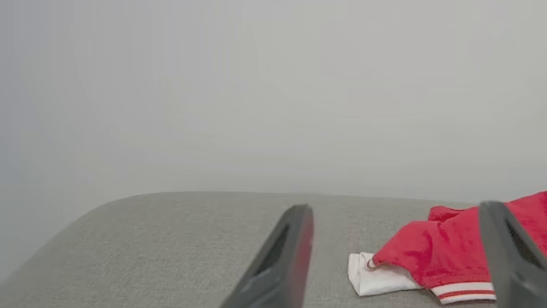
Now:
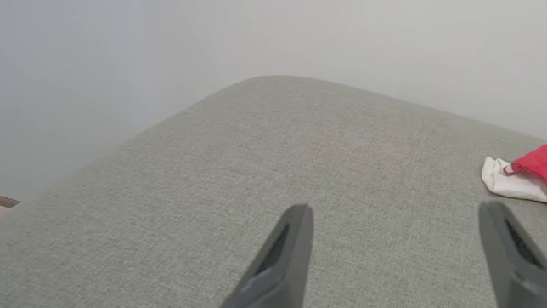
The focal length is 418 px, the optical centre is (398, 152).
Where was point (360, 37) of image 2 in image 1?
[211, 134]
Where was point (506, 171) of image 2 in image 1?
[370, 266]
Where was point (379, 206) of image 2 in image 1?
out of view
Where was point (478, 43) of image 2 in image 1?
[334, 118]
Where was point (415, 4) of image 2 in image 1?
[261, 92]
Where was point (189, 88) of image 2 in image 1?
[29, 225]
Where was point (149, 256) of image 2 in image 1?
out of view
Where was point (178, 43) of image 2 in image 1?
[4, 180]
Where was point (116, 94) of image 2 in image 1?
out of view
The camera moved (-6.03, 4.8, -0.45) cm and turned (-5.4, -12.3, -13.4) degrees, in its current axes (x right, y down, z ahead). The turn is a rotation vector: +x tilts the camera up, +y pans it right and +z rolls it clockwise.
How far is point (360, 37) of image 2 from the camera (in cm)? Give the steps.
In image 1: (211, 134)
Lens distortion: small
Without the rotation = (211, 134) rotated by (5.4, 12.3, 13.4) degrees = (321, 66)
Disparity in x = 321 - 360 = -39 px
Pixels from centre = 321 - 398 = -77 px
Depth = (focal length · move right - pixels from centre · move ahead) / disparity = (418 · (-6.03) - (-77) · (-0.45)) / (-39) = (-2520.54 - 34.65) / (-39) = -2555.19 / (-39) = 65.5 cm
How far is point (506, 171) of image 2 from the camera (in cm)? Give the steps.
In image 1: (370, 266)
Lens distortion: small
Without the rotation = (370, 266) rotated by (5.4, 12.3, 13.4) degrees = (438, 226)
Disparity in x = 438 - 506 = -68 px
Pixels from centre = 438 - 398 = 40 px
Depth = (focal length · move right - pixels from centre · move ahead) / disparity = (418 · (-6.03) - 40 · (-0.45)) / (-68) = (-2520.54 - (-18)) / (-68) = -2502.54 / (-68) = 36.8 cm
